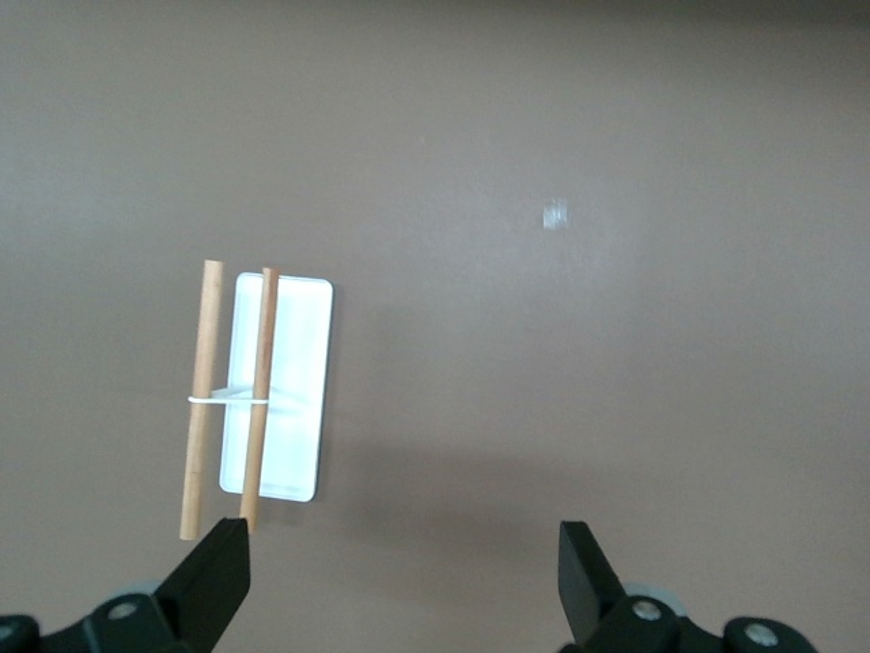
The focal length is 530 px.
Relative to the jaws, the side-to-side position of the small white tray located at (294,421) is 14.6 cm left.
The range from the camera to the small white tray located at (294,421) is 56.4 cm.
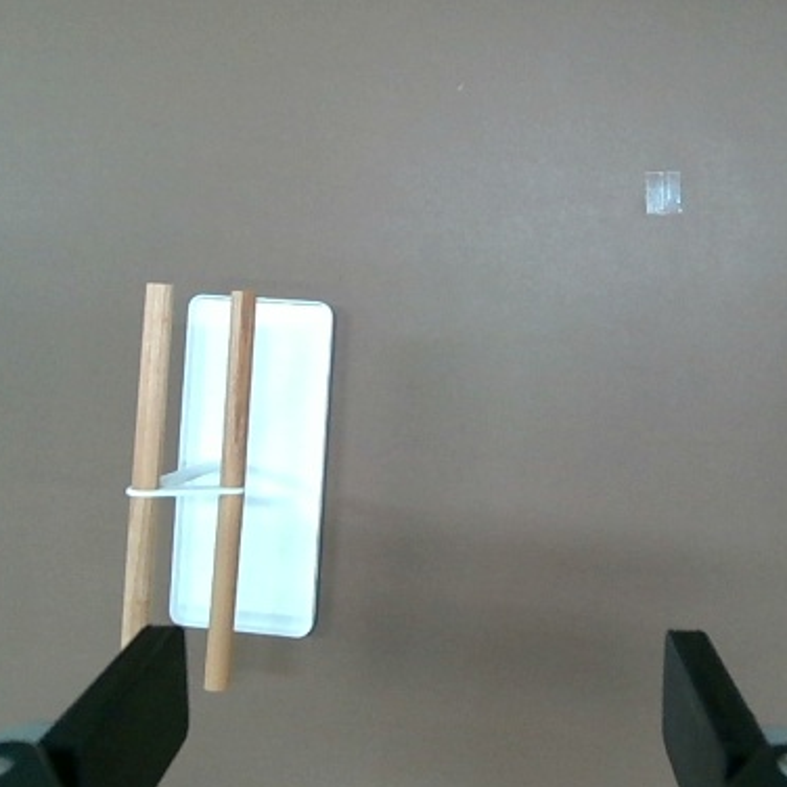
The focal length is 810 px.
Relative to the jaws, the side-to-side position of the small white tray located at (294,329) is 12.2 cm left.
The range from the camera to the small white tray located at (294,329) is 57.6 cm.
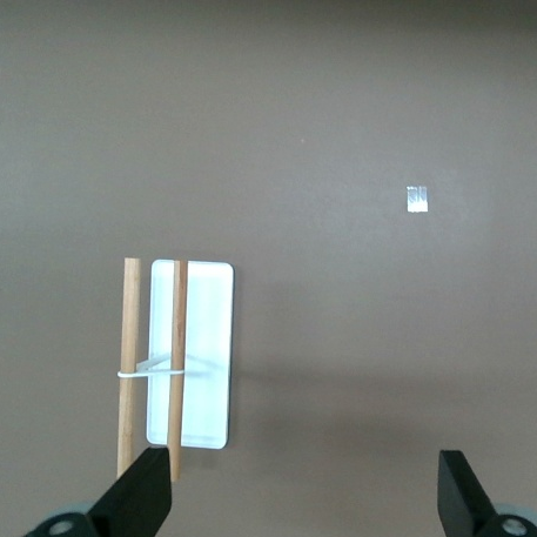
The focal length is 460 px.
Relative to the jaws, the side-to-side position of the small white tray located at (209,279) is 14.9 cm left.
The range from the camera to the small white tray located at (209,279) is 57.6 cm.
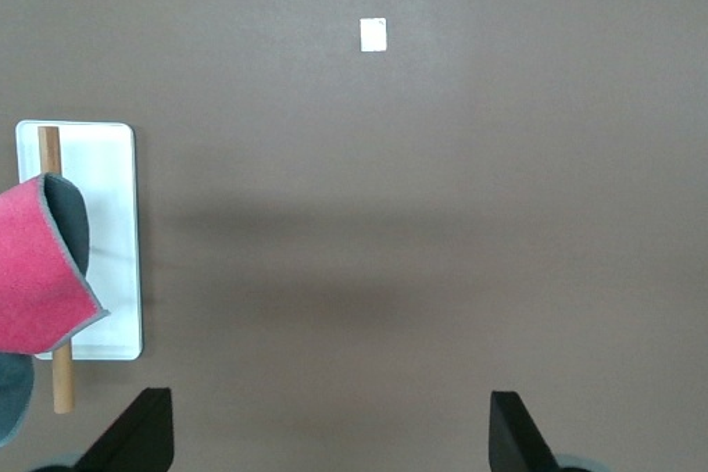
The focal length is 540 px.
Relative to the jaws, the side-to-side position of the soft magenta-red square cloth located at (4,288) is 23.7 cm left.
The range from the camera to the small white square located at (374,39) is 51.4 cm.
